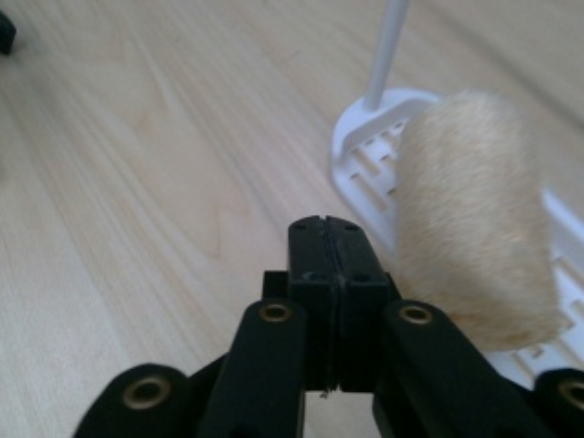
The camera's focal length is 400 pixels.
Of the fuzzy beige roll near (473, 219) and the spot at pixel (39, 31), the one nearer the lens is the fuzzy beige roll near (473, 219).
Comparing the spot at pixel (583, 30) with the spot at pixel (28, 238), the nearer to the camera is the spot at pixel (28, 238).
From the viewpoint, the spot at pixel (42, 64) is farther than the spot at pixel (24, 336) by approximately 6 centimetres.
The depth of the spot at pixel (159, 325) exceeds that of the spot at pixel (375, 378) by 8 centimetres.
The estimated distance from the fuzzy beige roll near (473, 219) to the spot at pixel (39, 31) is 26 centimetres.
